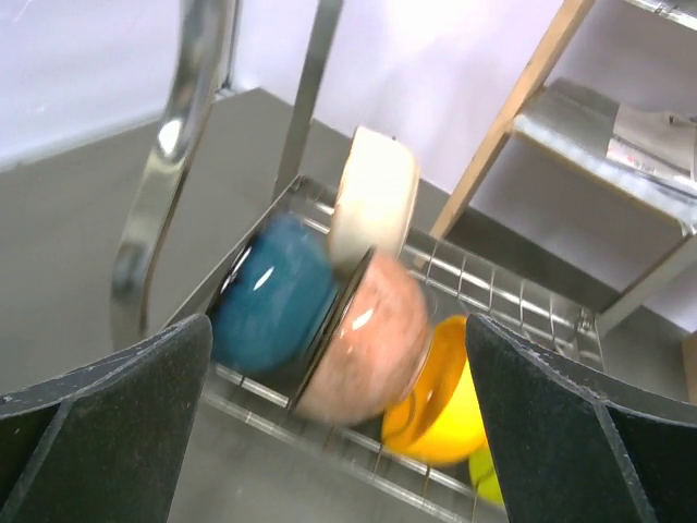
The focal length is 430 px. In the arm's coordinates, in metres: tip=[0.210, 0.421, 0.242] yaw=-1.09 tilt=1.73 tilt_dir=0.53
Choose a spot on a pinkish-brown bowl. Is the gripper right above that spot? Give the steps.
Pinkish-brown bowl: at (378, 340)
Spot straight below the gripper: below the image
Offset right in the image ~ 0.046 m
Offset up in the image ~ 0.064 m
Image right, in the arm's axes = (cos(yaw), sin(yaw)) = (cos(-1.09), sin(-1.09)) = (0.462, -0.887)
Image up, in the arm's axes = (-sin(yaw), cos(yaw)) = (0.887, 0.462)
Move = offset right * image right + offset up * image up = 0.046 * (0.462, -0.887) + 0.064 * (0.887, 0.462) = (0.078, -0.011) m
New position = tip + move = (0.210, 0.421) + (0.078, -0.011) = (0.288, 0.410) m
Distance to move = sqrt(0.078**2 + (-0.011)**2) = 0.079 m
Lined up (within 0.02 m)? 0.079 >= 0.02, so no
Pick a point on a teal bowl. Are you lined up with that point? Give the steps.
Teal bowl: at (274, 300)
Spot straight below the gripper: below the image
Offset right in the image ~ -0.018 m
Offset up in the image ~ 0.089 m
Image right, in the arm's axes = (cos(yaw), sin(yaw)) = (cos(-1.09), sin(-1.09)) = (0.462, -0.887)
Image up, in the arm's axes = (-sin(yaw), cos(yaw)) = (0.887, 0.462)
Move = offset right * image right + offset up * image up = -0.018 * (0.462, -0.887) + 0.089 * (0.887, 0.462) = (0.071, 0.057) m
New position = tip + move = (0.210, 0.421) + (0.071, 0.057) = (0.281, 0.478) m
Distance to move = sqrt(0.071**2 + 0.057**2) = 0.091 m
Lined up (within 0.02 m)? 0.091 >= 0.02, so no
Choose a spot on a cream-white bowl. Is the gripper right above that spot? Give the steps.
Cream-white bowl: at (378, 187)
Spot straight below the gripper: below the image
Offset right in the image ~ 0.045 m
Offset up in the image ~ 0.194 m
Image right, in the arm's axes = (cos(yaw), sin(yaw)) = (cos(-1.09), sin(-1.09)) = (0.462, -0.887)
Image up, in the arm's axes = (-sin(yaw), cos(yaw)) = (0.887, 0.462)
Move = offset right * image right + offset up * image up = 0.045 * (0.462, -0.887) + 0.194 * (0.887, 0.462) = (0.193, 0.050) m
New position = tip + move = (0.210, 0.421) + (0.193, 0.050) = (0.403, 0.471) m
Distance to move = sqrt(0.193**2 + 0.050**2) = 0.199 m
Lined up (within 0.02 m)? 0.199 >= 0.02, so no
